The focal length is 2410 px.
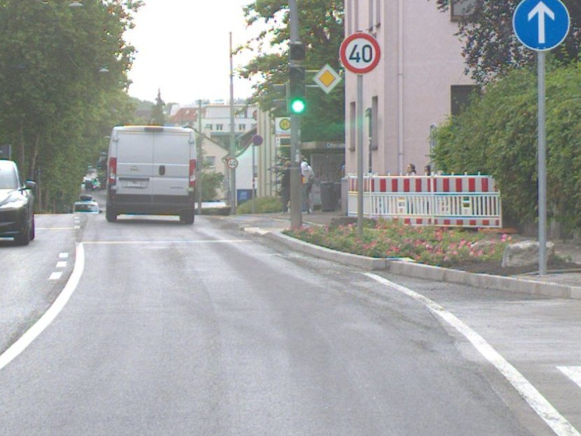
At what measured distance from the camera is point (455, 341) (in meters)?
18.7

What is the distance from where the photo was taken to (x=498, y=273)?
2595cm

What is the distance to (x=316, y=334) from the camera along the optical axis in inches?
758

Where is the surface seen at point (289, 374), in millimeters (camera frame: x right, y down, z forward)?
(-8, 1018, 15829)

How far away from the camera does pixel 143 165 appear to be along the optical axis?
54890 millimetres

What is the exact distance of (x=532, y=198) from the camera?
41.0 m

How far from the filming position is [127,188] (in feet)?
181

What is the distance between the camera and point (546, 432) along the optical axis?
12.7 meters

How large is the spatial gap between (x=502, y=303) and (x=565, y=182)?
14413 millimetres

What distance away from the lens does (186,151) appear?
5494cm

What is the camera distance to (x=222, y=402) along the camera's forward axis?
1402cm

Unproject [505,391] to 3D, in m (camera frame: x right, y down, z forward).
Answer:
(1.32, 1.05, 14.79)

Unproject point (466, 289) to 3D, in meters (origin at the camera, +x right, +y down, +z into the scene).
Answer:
(1.85, 0.75, 25.37)
